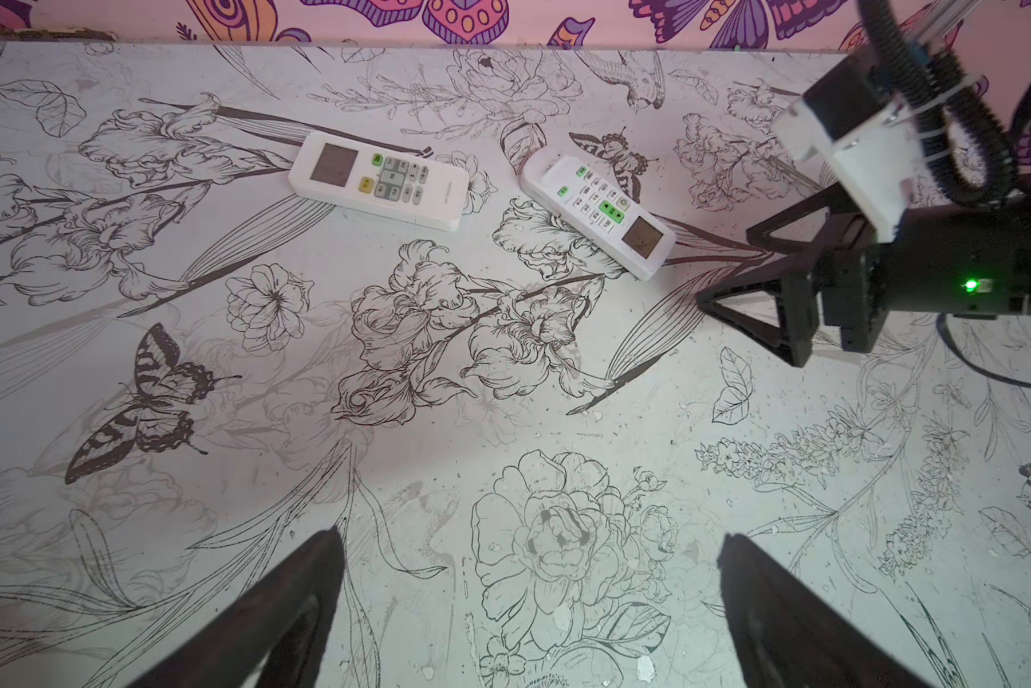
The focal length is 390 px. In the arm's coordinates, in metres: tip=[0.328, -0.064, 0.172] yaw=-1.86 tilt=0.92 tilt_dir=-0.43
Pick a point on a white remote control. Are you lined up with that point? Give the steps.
White remote control: at (586, 199)
Spot straight below the gripper: (475, 544)
Offset right in the image: about 0.082 m
Offset up in the image: about 0.255 m
Image right, in the arm's axes = (cos(yaw), sin(yaw)) = (cos(-1.86), sin(-1.86)) = (-0.285, -0.958)
Image up, in the arm's axes = (-sin(yaw), cos(yaw)) = (0.958, -0.285)
Move = offset right * image right + offset up * image up = 0.082 * (-0.285, -0.958) + 0.255 * (0.958, -0.285) = (0.221, -0.151) m
New position = tip + move = (0.328, -0.064) + (0.221, -0.151) = (0.549, -0.215) m
Distance to move = sqrt(0.221^2 + (-0.151)^2) = 0.268 m
Lined up (within 0.02 m)? 0.268 >= 0.02, so no
